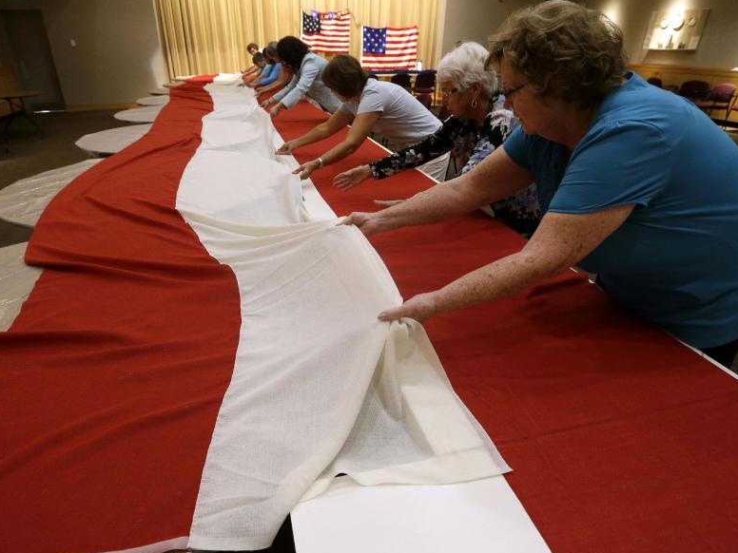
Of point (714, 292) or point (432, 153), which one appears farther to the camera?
point (432, 153)

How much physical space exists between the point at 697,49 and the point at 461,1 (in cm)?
459

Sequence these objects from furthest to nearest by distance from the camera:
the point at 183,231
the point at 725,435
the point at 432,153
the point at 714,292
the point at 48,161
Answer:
the point at 48,161 → the point at 432,153 → the point at 183,231 → the point at 714,292 → the point at 725,435

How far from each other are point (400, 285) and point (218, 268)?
51cm

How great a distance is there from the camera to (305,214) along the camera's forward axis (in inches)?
59.6

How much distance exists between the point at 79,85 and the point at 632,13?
35.1 feet

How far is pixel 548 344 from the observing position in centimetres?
93

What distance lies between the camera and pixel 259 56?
682cm

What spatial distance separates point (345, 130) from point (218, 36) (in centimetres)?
736

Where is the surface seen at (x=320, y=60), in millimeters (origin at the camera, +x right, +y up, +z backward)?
(-420, 1860, -3876)

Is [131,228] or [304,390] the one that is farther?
[131,228]

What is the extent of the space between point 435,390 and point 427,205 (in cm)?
67

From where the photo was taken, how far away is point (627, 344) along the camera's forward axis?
3.07ft

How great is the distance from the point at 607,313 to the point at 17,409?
1.20m

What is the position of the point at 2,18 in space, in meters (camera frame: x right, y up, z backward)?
(-6.47, 4.56, -8.03)

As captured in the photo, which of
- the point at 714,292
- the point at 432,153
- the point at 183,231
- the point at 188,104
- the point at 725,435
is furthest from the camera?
the point at 188,104

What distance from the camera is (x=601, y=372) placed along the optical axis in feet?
2.80

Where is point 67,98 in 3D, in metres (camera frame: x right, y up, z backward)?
(-5.60, 3.32, -8.47)

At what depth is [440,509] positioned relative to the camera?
62cm

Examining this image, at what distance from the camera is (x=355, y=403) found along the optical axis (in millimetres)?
736

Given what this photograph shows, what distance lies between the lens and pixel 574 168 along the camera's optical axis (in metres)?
0.75

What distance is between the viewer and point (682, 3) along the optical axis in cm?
781

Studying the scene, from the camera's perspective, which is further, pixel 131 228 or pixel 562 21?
pixel 131 228
